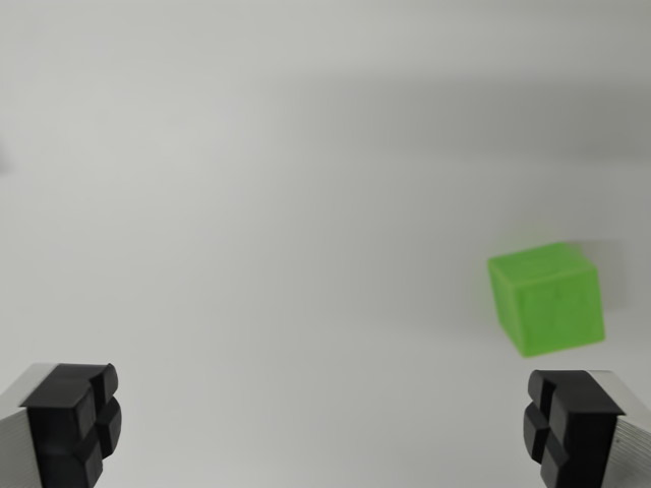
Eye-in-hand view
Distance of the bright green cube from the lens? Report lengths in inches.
Close to 12.5 inches.

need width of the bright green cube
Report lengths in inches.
Approximately 2.7 inches.

